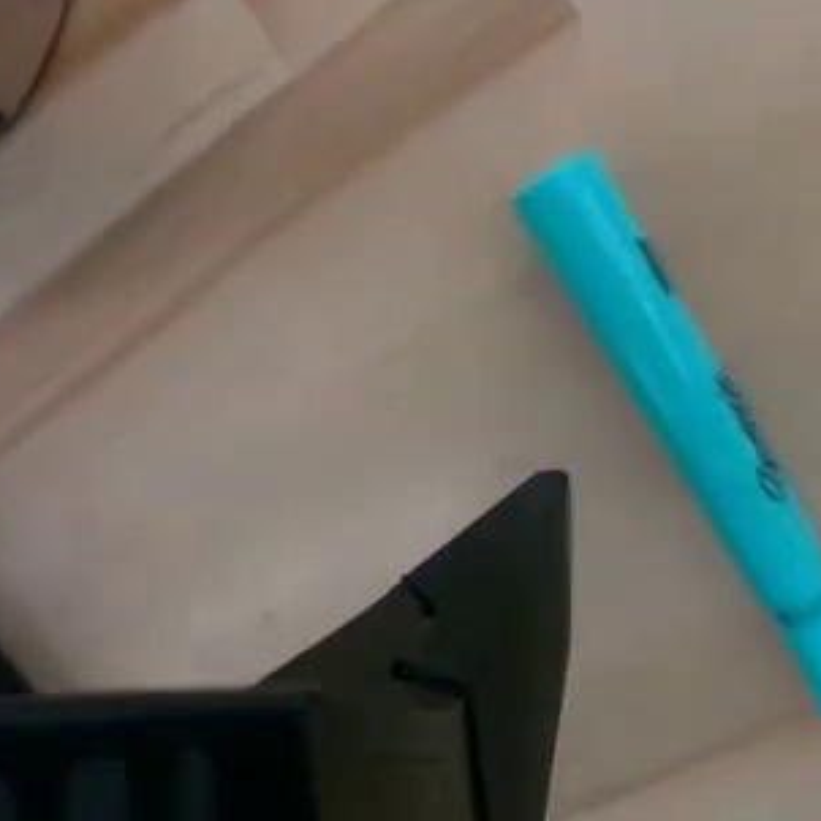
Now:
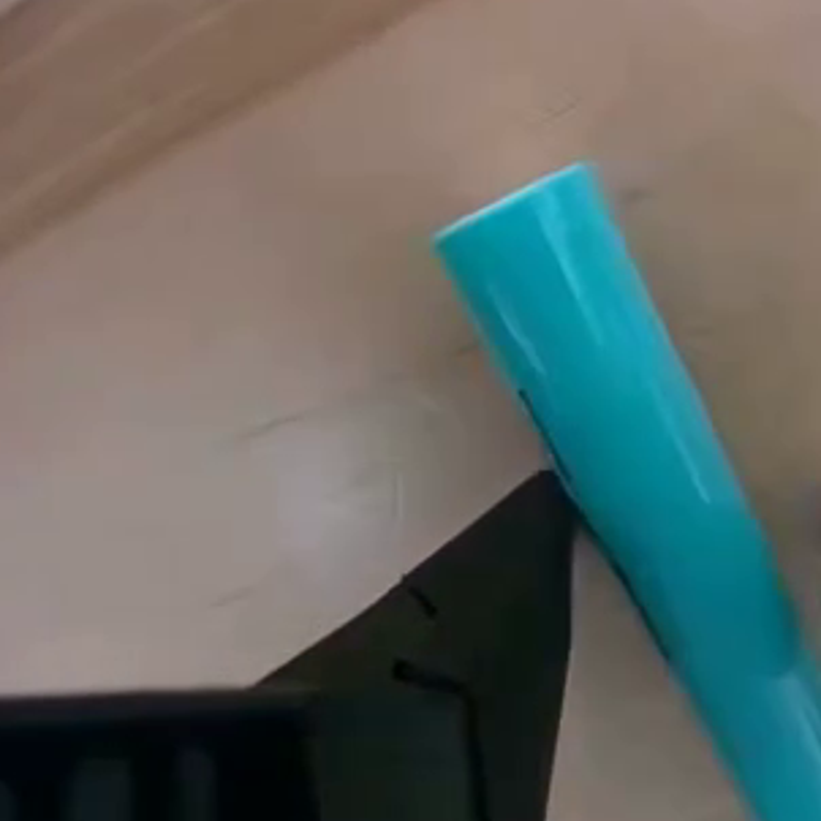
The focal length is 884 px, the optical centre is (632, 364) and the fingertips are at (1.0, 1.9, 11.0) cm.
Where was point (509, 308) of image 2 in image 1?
[562, 244]
